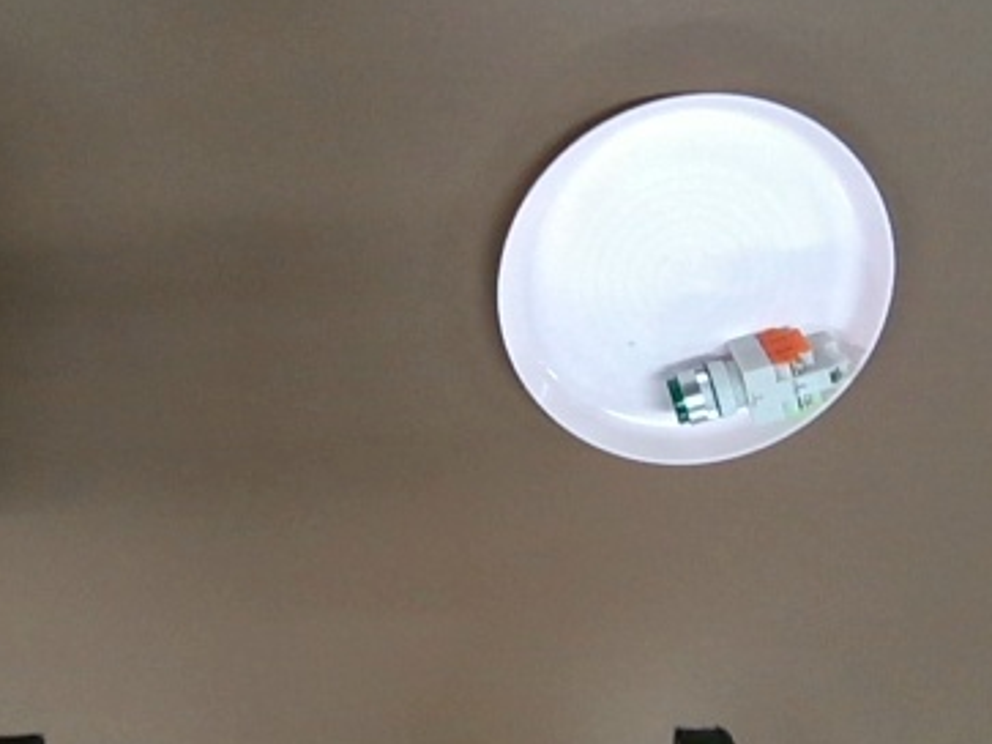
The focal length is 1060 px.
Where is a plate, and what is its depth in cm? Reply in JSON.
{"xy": [709, 217], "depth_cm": 49.7}
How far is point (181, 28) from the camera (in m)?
0.472
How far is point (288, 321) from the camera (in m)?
0.529
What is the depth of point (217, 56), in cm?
47.7
